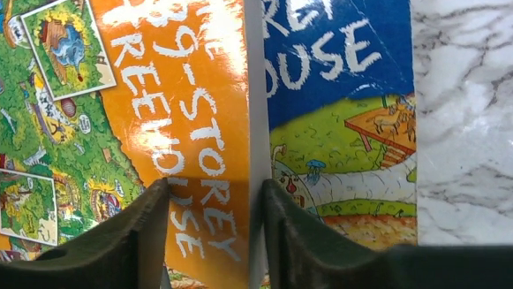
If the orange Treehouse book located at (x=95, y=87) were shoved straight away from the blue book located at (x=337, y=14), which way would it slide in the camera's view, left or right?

left

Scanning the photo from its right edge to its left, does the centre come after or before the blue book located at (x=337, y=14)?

after

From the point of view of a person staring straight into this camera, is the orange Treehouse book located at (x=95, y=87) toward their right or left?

right

